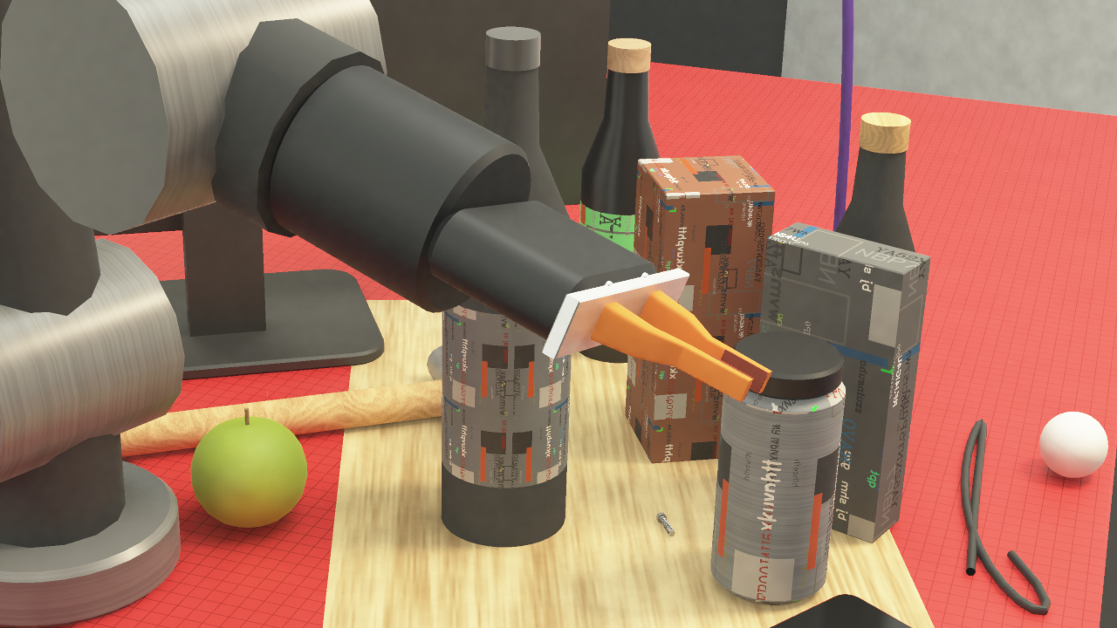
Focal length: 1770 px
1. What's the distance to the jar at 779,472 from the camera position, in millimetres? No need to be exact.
963
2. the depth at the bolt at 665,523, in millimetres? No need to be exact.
1074
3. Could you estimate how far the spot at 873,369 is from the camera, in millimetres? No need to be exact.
1030
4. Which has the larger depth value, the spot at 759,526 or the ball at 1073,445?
ball at 1073,445
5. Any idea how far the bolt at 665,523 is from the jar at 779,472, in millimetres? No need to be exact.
131
